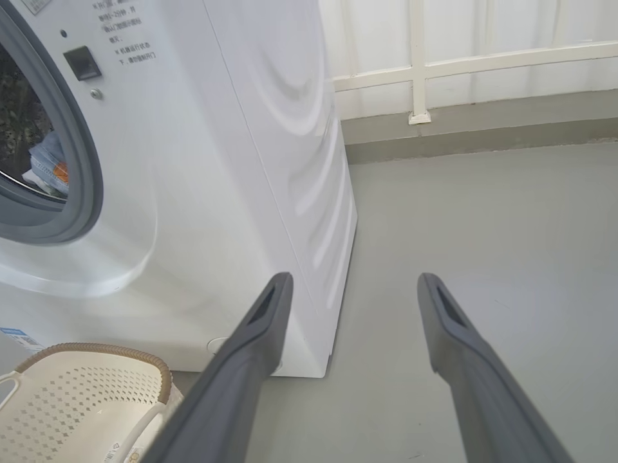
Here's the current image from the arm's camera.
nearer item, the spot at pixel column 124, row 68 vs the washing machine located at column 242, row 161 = the spot at pixel column 124, row 68
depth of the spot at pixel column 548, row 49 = 30.0 inches
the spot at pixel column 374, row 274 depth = 23.9 inches
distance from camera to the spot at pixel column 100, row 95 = 10.1 inches
